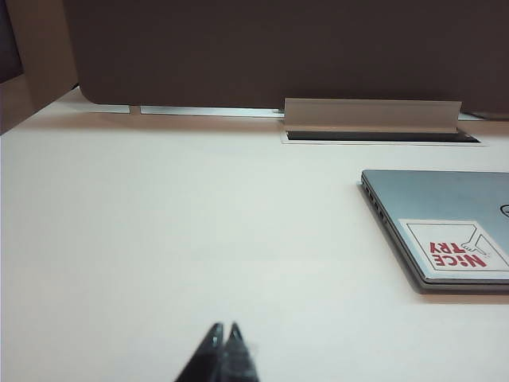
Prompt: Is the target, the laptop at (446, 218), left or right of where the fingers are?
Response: right

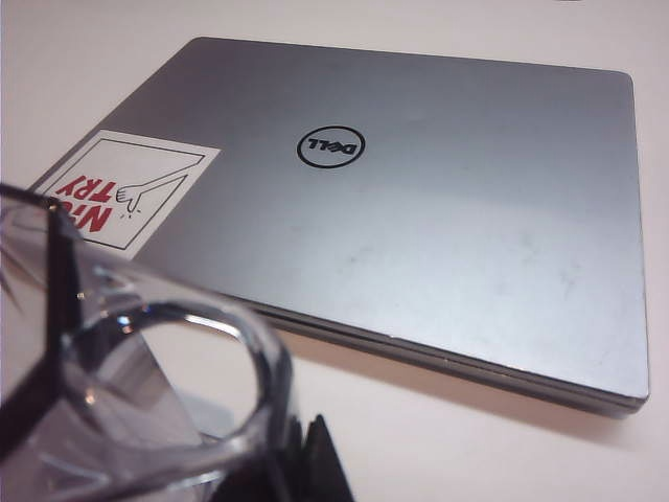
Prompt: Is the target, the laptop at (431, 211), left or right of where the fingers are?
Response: right

